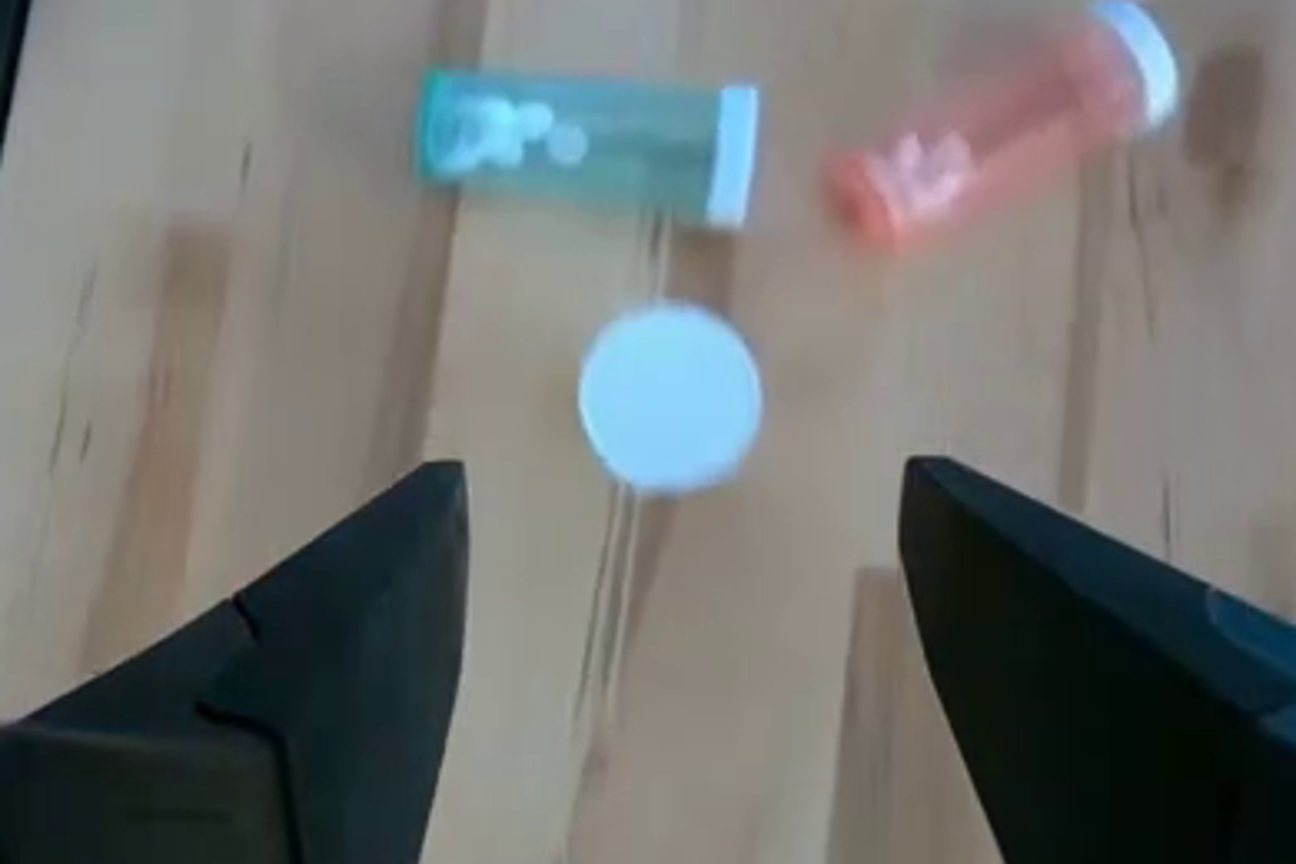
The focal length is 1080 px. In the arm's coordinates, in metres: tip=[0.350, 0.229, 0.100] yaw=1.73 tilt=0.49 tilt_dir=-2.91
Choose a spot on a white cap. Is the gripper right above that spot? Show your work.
White cap: pixel (669, 383)
Where the gripper would land: (688, 491)
Offset right in the picture ≈ -0.003 m
Offset up in the picture ≈ 0.016 m
Picture right, in the arm's axes = (cos(yaw), sin(yaw)) = (cos(1.73), sin(1.73)) = (-0.159, 0.987)
Picture up, in the arm's axes = (-sin(yaw), cos(yaw)) = (-0.987, -0.159)
Move = offset right · picture right + offset up · picture up = -0.003 · (-0.159, 0.987) + 0.016 · (-0.987, -0.159) = (-0.015, -0.006) m
Target = tip + move = (0.350, 0.229) + (-0.015, -0.006) = (0.335, 0.223) m
Length of the move = √((-0.015)² + (-0.006)²) = 0.016 m
Lined up (within 0.02 m)? 0.016 < 0.02, so yes
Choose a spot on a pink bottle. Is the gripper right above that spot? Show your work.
Pink bottle: pixel (1084, 94)
Where the gripper would land: (688, 491)
Offset right in the picture ≈ 0.081 m
Offset up in the picture ≈ 0.078 m
Picture right, in the arm's axes = (cos(yaw), sin(yaw)) = (cos(1.73), sin(1.73)) = (-0.159, 0.987)
Picture up, in the arm's axes = (-sin(yaw), cos(yaw)) = (-0.987, -0.159)
Move = offset right · picture right + offset up · picture up = 0.081 · (-0.159, 0.987) + 0.078 · (-0.987, -0.159) = (-0.090, 0.068) m
Target = tip + move = (0.350, 0.229) + (-0.090, 0.068) = (0.260, 0.297) m
Length of the move = √((-0.090)² + 0.068²) = 0.113 m
Lined up (within 0.02 m)? 0.113 ≥ 0.02, so no
